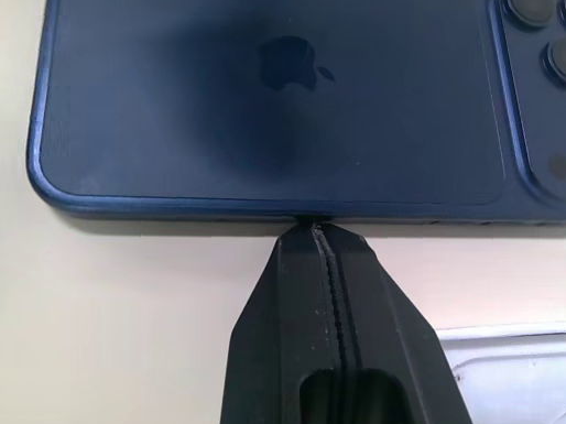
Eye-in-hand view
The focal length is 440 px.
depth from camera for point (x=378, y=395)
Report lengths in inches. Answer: 2.2 inches
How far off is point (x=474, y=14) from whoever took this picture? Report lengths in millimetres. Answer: 118 millimetres
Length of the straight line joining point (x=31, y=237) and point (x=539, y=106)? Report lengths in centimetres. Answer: 12.7 centimetres
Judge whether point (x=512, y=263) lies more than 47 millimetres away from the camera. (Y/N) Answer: Y
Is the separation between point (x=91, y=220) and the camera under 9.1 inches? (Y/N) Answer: Y
